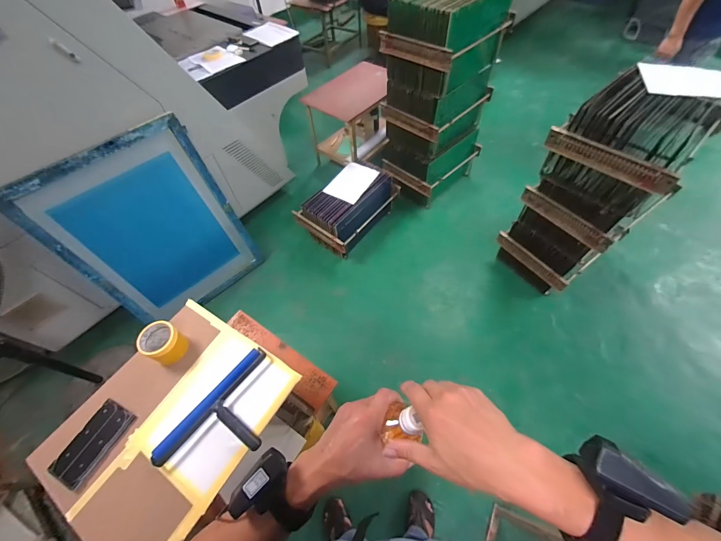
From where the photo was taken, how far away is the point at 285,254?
2.009m

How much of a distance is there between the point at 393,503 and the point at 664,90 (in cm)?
198.4

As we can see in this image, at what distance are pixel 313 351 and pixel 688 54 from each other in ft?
8.774

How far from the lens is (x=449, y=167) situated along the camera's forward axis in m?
2.016

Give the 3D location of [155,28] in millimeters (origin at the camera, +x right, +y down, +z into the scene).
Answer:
(-1337, -1578, 1986)

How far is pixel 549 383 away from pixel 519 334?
0.868 feet

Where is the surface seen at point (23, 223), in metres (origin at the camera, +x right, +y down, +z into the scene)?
(-1.256, -0.175, 1.134)

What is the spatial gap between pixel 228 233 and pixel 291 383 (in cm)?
126.2

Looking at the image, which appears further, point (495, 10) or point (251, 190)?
point (251, 190)

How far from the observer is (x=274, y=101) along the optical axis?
6.289 feet

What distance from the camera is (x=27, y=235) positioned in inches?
45.47

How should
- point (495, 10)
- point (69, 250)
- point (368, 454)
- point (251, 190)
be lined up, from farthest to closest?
point (251, 190)
point (495, 10)
point (69, 250)
point (368, 454)

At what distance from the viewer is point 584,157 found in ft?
3.691

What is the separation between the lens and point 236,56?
70.01 inches

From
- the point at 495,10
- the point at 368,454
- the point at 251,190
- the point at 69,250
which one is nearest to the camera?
the point at 368,454

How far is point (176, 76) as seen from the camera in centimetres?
138.4

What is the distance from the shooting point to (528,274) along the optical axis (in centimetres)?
174.9

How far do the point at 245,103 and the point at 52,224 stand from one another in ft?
3.578

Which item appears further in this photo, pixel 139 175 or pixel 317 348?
pixel 317 348

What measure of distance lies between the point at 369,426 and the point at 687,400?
171.4cm

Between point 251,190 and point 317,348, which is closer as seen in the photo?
point 317,348

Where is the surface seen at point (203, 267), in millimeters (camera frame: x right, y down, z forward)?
(-921, -15, 1786)

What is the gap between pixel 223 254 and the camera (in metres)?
1.837
